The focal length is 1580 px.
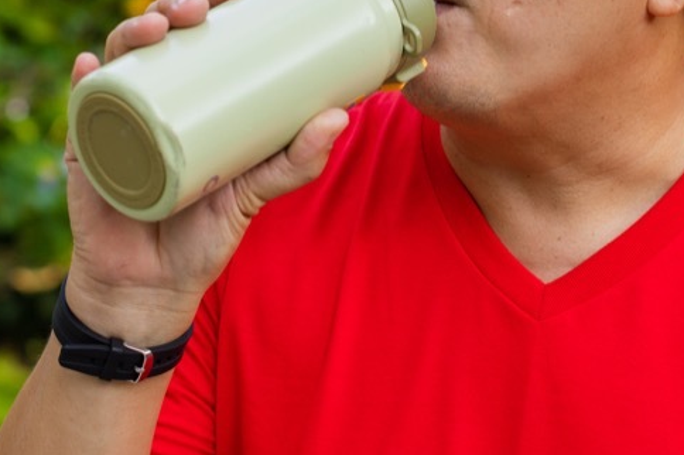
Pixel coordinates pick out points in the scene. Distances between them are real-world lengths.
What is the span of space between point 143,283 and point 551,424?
1.34 feet

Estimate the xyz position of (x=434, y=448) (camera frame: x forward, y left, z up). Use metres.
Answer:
(1.54, -0.09, -0.21)

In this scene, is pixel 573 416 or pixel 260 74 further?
pixel 573 416

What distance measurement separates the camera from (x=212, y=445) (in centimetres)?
163

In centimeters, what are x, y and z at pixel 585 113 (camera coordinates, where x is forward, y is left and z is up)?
(158, -24, 11)

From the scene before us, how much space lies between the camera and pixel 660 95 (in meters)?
1.63

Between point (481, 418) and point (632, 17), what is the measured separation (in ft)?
1.39

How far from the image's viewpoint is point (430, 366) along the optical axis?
5.09 ft

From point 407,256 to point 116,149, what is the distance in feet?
1.43

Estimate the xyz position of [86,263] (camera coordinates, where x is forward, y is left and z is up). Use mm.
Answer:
(1413, 227, -32)

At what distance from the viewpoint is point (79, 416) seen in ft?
4.73

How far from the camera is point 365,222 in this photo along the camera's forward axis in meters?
1.64

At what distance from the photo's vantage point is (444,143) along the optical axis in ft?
5.60

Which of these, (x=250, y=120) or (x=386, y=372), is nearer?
(x=250, y=120)

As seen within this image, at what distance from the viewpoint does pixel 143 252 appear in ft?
4.63

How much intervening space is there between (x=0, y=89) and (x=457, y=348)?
2.74 metres

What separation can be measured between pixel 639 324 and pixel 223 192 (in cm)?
43

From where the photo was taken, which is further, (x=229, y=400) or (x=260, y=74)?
(x=229, y=400)

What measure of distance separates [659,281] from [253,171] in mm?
434

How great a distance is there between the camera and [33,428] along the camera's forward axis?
58.0 inches

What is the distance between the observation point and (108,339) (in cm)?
142
